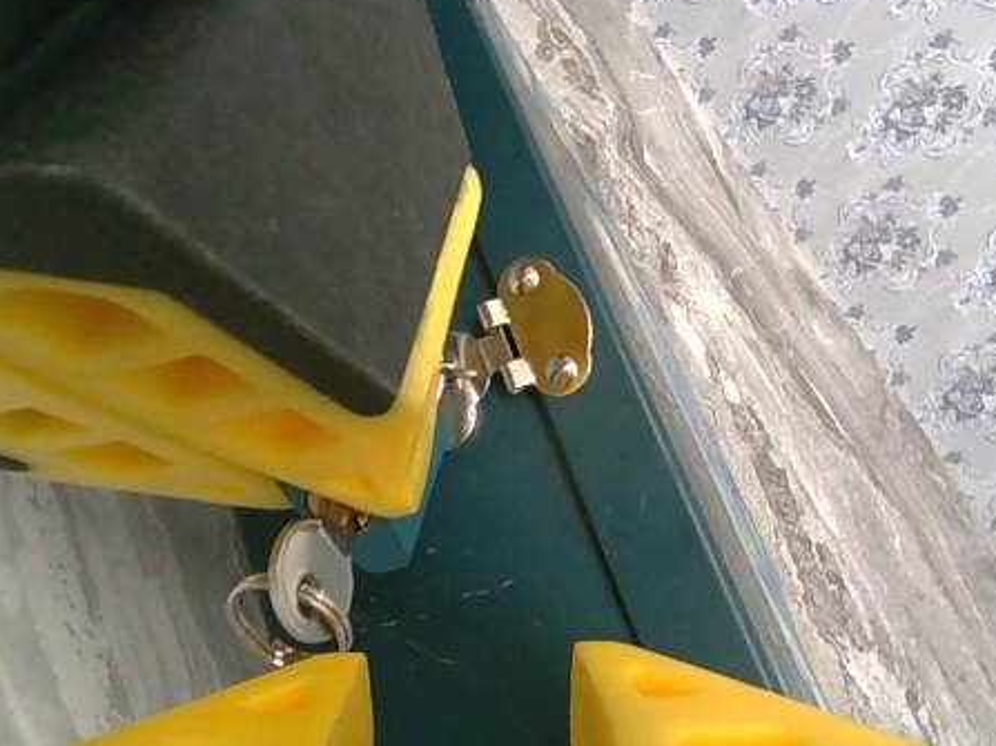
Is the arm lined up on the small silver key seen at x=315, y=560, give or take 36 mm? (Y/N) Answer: Y
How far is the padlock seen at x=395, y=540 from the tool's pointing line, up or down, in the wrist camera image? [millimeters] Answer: up by 5 mm
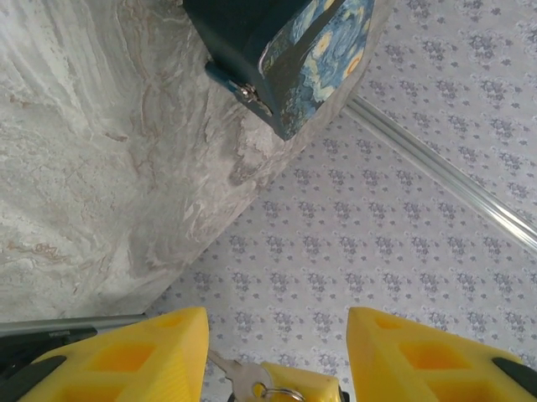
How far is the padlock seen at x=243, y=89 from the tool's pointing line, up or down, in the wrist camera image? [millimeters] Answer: up by 37 mm
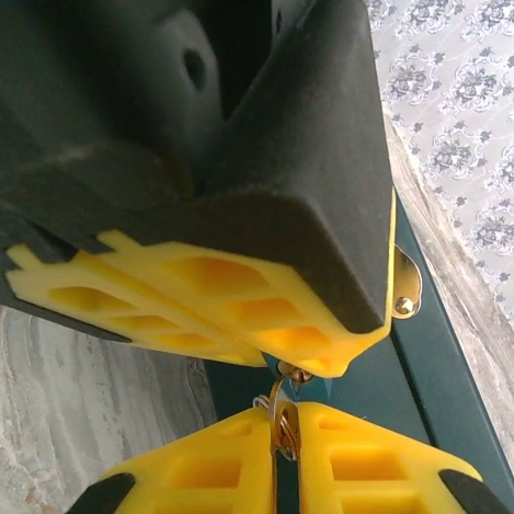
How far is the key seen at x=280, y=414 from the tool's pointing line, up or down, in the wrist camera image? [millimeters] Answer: up by 9 mm
